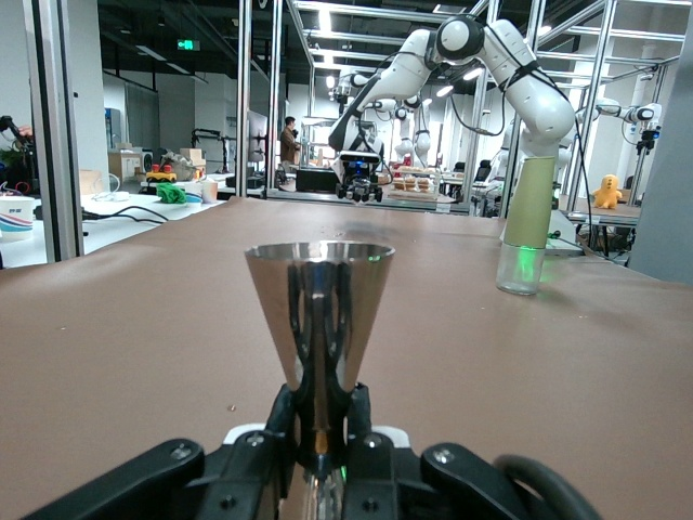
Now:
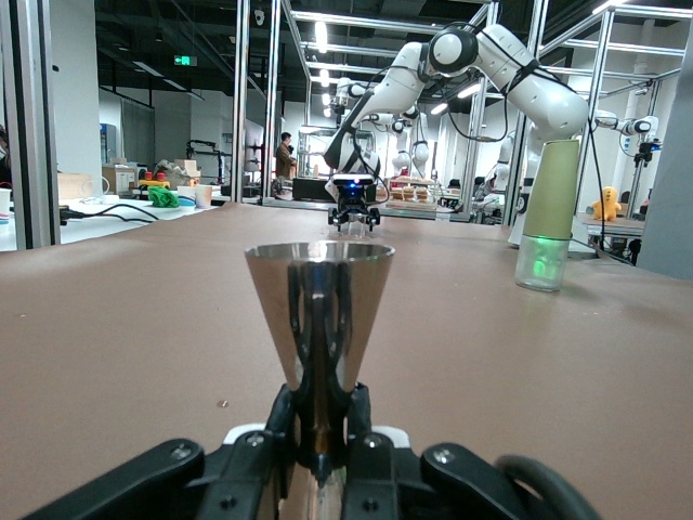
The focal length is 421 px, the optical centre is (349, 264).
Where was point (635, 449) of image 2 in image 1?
[555, 445]
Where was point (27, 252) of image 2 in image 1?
[57, 265]
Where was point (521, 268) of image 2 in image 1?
[501, 273]
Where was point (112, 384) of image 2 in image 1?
[143, 391]
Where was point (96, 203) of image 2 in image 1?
[108, 200]
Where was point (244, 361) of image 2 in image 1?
[248, 369]
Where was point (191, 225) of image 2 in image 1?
[198, 226]
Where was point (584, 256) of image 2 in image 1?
[571, 253]
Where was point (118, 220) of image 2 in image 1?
[130, 220]
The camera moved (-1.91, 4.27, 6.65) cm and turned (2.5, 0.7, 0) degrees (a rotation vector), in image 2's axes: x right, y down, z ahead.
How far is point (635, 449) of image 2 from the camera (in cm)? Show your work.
Same point in image 1: (555, 445)
Lens distortion: small
Without the rotation = (555, 445) rotated by (-2.5, -0.7, 0) degrees = (553, 466)
Disparity in x = 553 - 635 = -82 px
Pixels from centre = 553 - 349 = 204 px
Depth = (focal length × move right - pixels from centre × move ahead) / disparity = (421 × (-1.91) - 204 × 6.65) / (-82) = (-804.11 - 1356.6) / (-82) = -2160.71 / (-82) = 26.4 cm
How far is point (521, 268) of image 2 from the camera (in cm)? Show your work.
Same point in image 1: (501, 273)
Lens distortion: small
Without the rotation = (501, 273) rotated by (-2.5, -0.7, 0) degrees = (495, 291)
Disparity in x = 495 - 521 = -26 px
Pixels from centre = 495 - 349 = 146 px
Depth = (focal length × move right - pixels from centre × move ahead) / disparity = (421 × (-1.91) - 146 × 6.65) / (-26) = (-804.11 - 970.9) / (-26) = -1775.01 / (-26) = 68.3 cm
